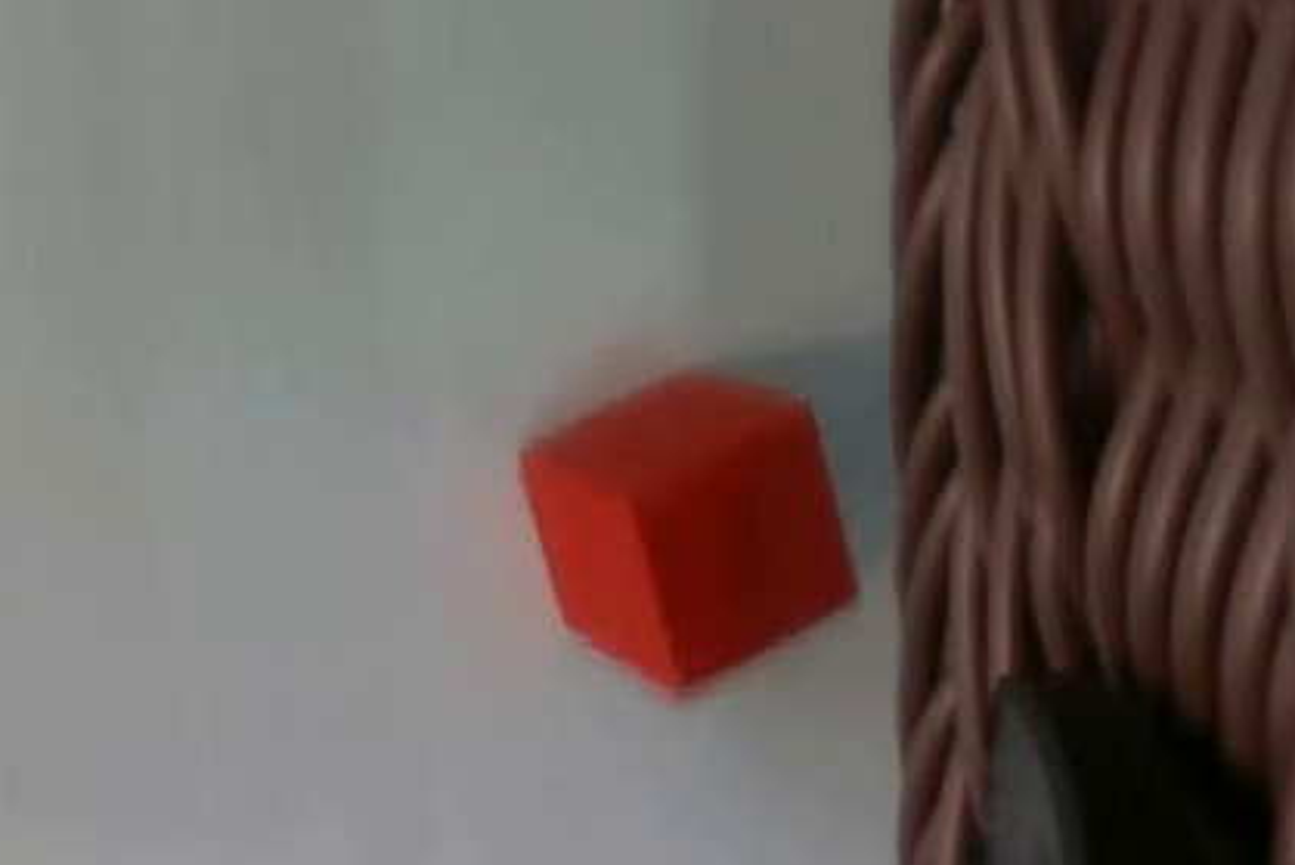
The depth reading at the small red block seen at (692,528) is 24 cm.
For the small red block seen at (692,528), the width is 4 cm.
